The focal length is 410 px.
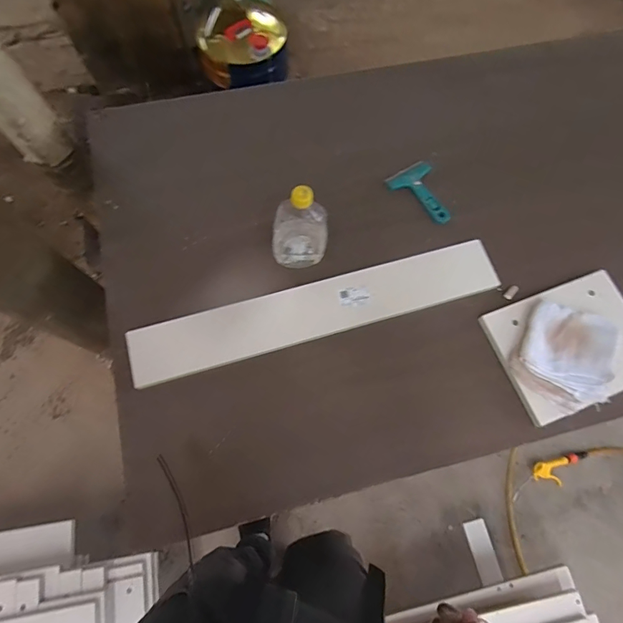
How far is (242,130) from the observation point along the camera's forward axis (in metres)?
0.866

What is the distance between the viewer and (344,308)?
736 millimetres

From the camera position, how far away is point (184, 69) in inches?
62.79

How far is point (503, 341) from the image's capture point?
2.373ft

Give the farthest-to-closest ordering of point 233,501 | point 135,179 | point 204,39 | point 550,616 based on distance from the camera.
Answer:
point 204,39 → point 550,616 → point 135,179 → point 233,501

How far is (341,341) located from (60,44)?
1824 millimetres

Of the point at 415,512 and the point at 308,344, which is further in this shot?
the point at 415,512

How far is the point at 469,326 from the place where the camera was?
73.0 cm

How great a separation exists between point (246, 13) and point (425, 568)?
5.430ft

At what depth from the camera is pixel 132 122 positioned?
0.815m

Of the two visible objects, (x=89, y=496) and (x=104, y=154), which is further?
(x=89, y=496)

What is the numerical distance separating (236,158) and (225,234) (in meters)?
0.177

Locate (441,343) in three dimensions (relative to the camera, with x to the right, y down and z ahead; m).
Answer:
(0.226, 0.055, 0.717)

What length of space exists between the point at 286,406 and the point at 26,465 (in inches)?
38.16

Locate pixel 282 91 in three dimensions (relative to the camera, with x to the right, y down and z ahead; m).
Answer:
(-0.063, -0.479, 0.897)

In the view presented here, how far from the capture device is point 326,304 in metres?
0.735

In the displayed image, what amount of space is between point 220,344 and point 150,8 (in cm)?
134.9

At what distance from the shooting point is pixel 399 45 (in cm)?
186.3

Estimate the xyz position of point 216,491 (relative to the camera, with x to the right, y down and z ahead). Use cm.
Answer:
(-14.9, 28.2, 64.5)

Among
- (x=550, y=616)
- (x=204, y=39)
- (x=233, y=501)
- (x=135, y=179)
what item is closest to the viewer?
(x=233, y=501)

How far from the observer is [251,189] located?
81.2 centimetres

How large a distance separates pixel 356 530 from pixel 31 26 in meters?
2.242

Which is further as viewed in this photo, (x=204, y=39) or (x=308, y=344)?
(x=204, y=39)
